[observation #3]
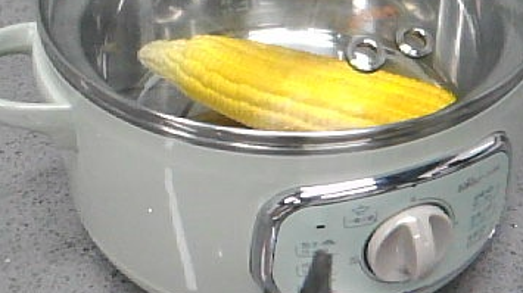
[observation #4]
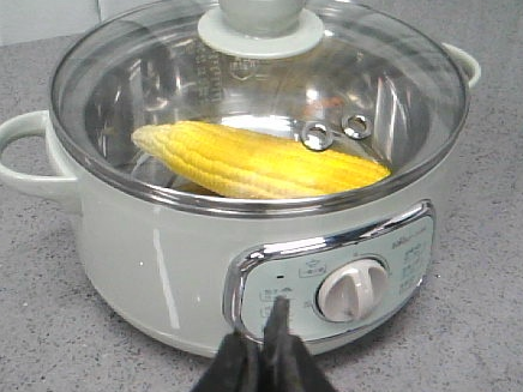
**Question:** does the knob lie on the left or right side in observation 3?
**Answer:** right

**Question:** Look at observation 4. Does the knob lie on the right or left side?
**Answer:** right

